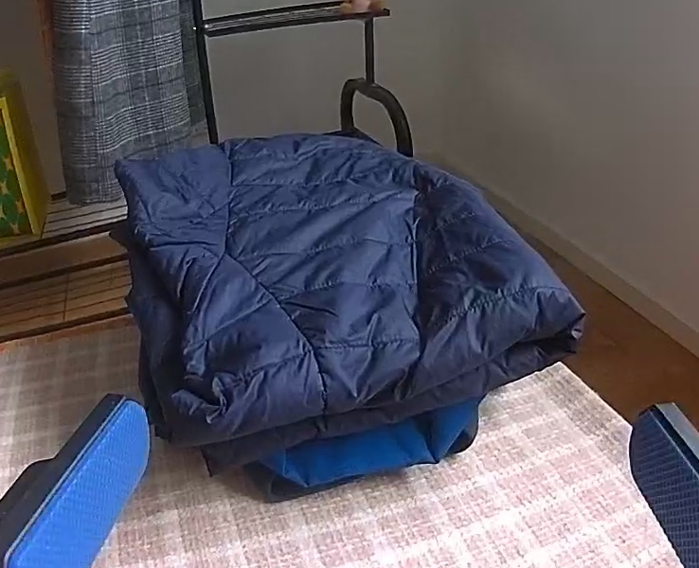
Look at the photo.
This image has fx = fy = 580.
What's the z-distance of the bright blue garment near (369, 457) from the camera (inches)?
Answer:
15.6 in
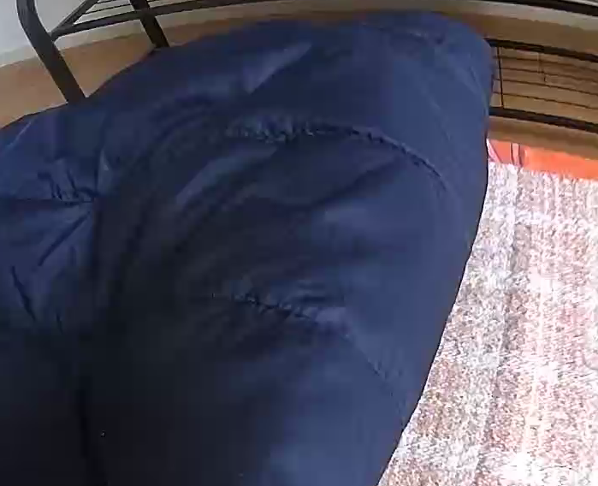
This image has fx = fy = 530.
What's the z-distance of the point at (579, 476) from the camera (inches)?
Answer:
5.7 in
